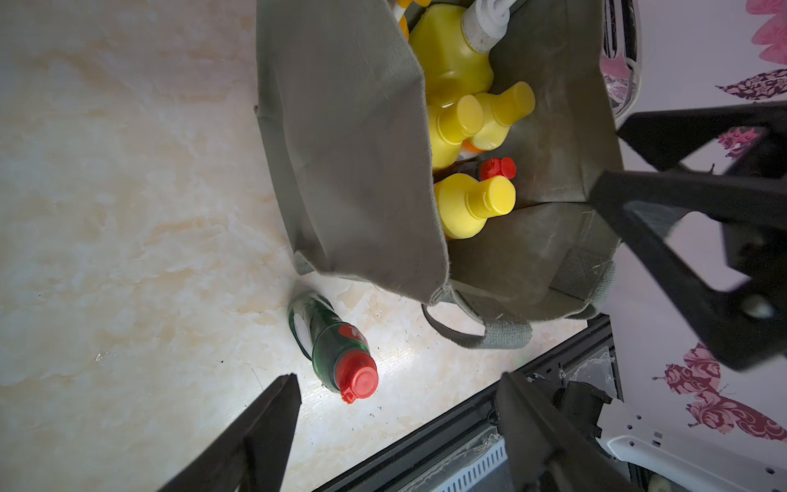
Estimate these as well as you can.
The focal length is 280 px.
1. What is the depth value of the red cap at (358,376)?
193 millimeters.
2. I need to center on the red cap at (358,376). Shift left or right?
Easy: left.
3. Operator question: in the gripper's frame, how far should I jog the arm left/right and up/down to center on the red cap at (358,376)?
Move the gripper 27 millimeters to the left and 81 millimeters down.
